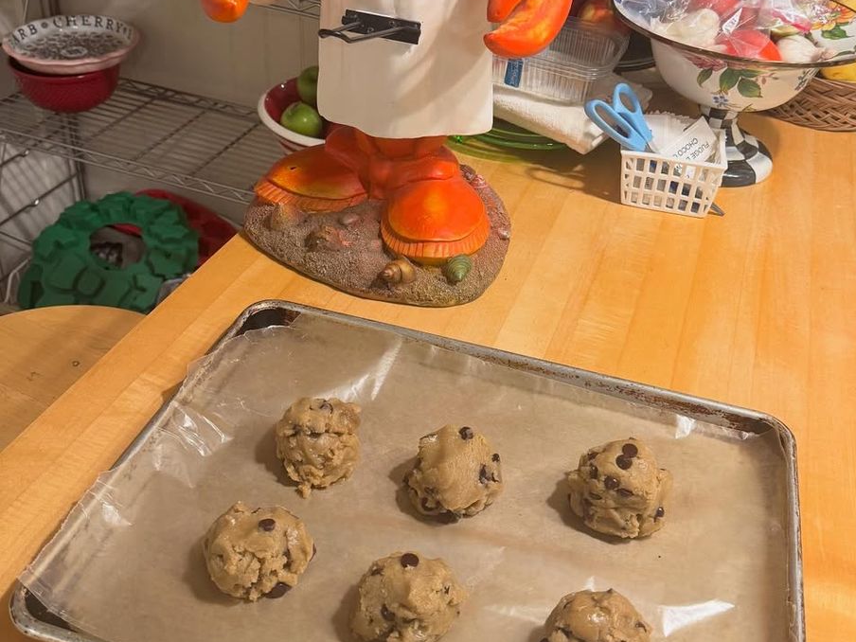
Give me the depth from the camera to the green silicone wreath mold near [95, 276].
Roughly 2.018 metres from the viewpoint.
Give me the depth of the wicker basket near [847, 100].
Roughly 1.775 metres from the viewpoint.
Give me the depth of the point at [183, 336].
Roughly 1.406 metres from the viewpoint.
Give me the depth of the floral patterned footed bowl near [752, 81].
Roughly 1.598 metres from the viewpoint.
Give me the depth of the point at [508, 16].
Roughly 1.342 metres from the viewpoint.
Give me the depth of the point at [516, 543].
Roughly 1.253 metres from the viewpoint.
